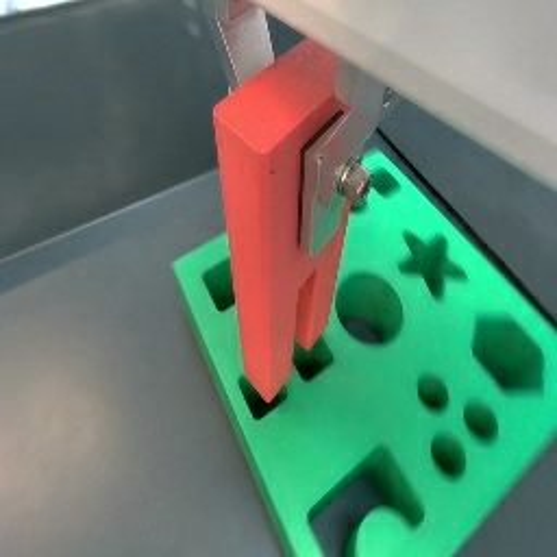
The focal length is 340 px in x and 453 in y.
**Question:** Need to know if the point at [529, 327] is further from the camera than the point at [153, 233].
a) Yes
b) No
**Answer:** b

**Question:** the depth at the point at [277, 53]?
a) 17.9cm
b) 38.6cm
**Answer:** b

**Question:** How far away from the viewer does the point at [42, 20] sit?
a) 29.2cm
b) 14.7cm
c) 58.2cm
d) 115.8cm
**Answer:** a

**Question:** From the camera, how far is the point at [475, 192]?
a) 78.6cm
b) 39.1cm
**Answer:** b

**Question:** The point at [44, 499] — depth?
a) 23.8cm
b) 49.2cm
**Answer:** a

**Question:** For this image, determine the depth of the point at [412, 342].
a) 38.2cm
b) 10.3cm
c) 16.0cm
d) 24.7cm
**Answer:** d

